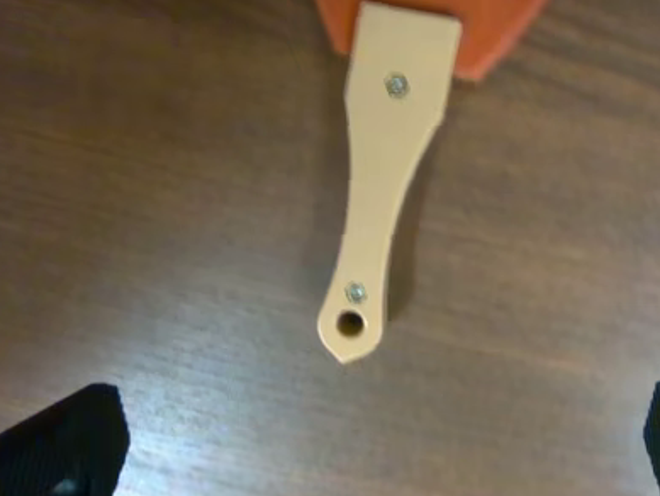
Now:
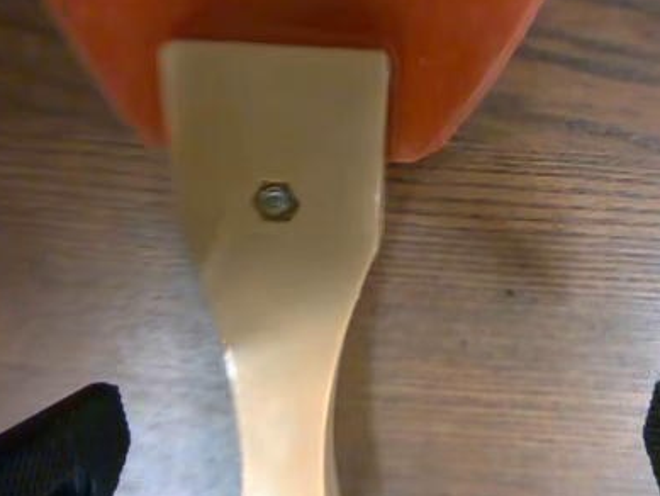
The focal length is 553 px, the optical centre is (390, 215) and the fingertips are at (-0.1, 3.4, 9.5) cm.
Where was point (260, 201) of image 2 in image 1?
[390, 84]
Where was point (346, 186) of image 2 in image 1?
[433, 82]
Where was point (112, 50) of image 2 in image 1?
[336, 3]
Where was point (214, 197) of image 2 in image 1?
[368, 79]
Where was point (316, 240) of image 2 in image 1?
[413, 108]
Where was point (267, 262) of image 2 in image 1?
[386, 117]
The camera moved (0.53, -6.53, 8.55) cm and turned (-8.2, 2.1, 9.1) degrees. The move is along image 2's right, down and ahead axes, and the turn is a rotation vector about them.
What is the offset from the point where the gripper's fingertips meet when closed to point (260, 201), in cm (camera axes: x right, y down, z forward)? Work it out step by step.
Match in image 1: (390, 84)
Lens distortion: small
With the camera's turn undone = (390, 84) rotated by (8.2, -2.1, -9.1) degrees = (341, 0)
Parallax in y = 0 - 201 = -201 px
Pixels from centre = 0 - 215 = -215 px
Depth = (focal length × move down - pixels from centre × move ahead) / parallax = (553 × (-6.53) - (-215) × 8.55) / (-201) = (-3611.09 - (-1838.25)) / (-201) = -1772.84 / (-201) = 8.8 cm
Right of the camera = (x - centre x) × depth / focal length = (260 - 390) × 8.8 / 553 = -2.1 cm
Down from the camera = (y - centre y) × depth / focal length = (201 - 215) × 8.8 / 553 = -0.2 cm
From the fingertips = (right, down, depth) - fingertips = (-2.1, -0.2, 8.8) - (-0.1, 3.4, 9.5) = (-2.0, -3.6, -0.7) cm
Is that point where the fingertips would close? no
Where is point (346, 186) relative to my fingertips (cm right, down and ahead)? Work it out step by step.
Match in image 1: (433, 82)
Lens distortion: small
With the camera's turn undone = (433, 82) rotated by (8.2, -2.1, -9.1) degrees = (385, -9)
Parallax in y = -9 - 186 = -195 px
Pixels from centre = -9 - 215 = -224 px
Depth = (focal length × move down - pixels from centre × move ahead) / parallax = (553 × (-6.53) - (-224) × 8.55) / (-195) = (-3611.09 - (-1915.2)) / (-195) = -1695.89 / (-195) = 8.7 cm
Right of the camera = (x - centre x) × depth / focal length = (346 - 390) × 8.7 / 553 = -0.7 cm
Down from the camera = (y - centre y) × depth / focal length = (186 - 215) × 8.7 / 553 = -0.5 cm
From the fingertips = (right, down, depth) - fingertips = (-0.7, -0.5, 8.7) - (-0.1, 3.4, 9.5) = (-0.6, -3.9, -0.8) cm
Is that point where the fingertips would close? no
